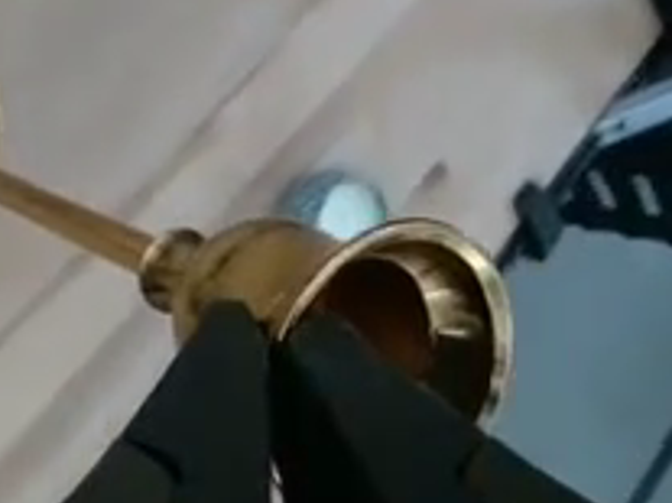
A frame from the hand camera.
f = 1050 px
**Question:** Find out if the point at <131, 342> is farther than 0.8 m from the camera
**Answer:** nope

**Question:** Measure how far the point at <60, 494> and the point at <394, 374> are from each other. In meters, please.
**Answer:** Approximately 0.474 m.

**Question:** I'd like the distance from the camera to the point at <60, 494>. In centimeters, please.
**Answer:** The point at <60, 494> sits about 52.8 cm away.

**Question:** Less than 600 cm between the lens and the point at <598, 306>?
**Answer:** yep

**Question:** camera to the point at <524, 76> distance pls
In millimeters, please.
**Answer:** Maybe 742 mm.

